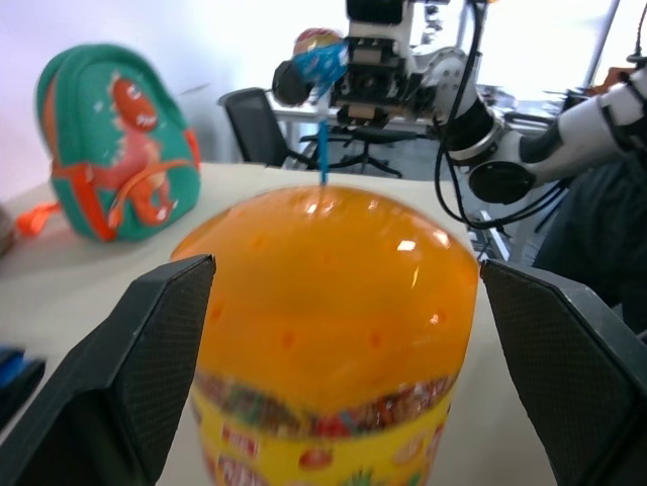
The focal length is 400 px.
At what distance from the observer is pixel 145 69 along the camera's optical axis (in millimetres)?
573

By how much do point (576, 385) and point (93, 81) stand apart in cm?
57.7

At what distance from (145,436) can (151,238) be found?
541 mm

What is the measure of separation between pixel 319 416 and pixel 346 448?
0.02 metres

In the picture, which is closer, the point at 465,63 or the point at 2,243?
the point at 465,63

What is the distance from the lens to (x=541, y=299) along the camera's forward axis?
76 millimetres

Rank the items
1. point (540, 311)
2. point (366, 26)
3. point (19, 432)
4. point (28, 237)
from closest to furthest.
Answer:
point (19, 432)
point (540, 311)
point (366, 26)
point (28, 237)

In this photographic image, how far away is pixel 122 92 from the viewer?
53.0cm

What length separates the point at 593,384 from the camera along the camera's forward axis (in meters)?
0.06

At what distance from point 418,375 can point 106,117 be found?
514 millimetres

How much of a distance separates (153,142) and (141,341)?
1.880 ft

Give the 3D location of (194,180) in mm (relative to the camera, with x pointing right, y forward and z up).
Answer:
(-209, 646, 103)

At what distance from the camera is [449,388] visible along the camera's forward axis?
0.511ft

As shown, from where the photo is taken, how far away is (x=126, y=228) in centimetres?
52.3

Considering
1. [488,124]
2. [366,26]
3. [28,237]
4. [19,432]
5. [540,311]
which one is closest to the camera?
[19,432]

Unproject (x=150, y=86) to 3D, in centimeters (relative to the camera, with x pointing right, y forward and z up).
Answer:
(-25.6, 58.5, 23.4)

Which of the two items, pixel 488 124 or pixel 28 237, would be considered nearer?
pixel 488 124

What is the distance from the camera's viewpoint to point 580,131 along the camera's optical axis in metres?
0.36

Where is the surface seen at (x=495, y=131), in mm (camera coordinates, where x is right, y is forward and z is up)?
(173, 397, 114)

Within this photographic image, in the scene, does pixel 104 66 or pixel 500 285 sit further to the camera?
pixel 104 66

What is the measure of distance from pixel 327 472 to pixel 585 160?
370mm

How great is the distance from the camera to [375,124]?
0.32m

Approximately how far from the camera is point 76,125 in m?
0.47
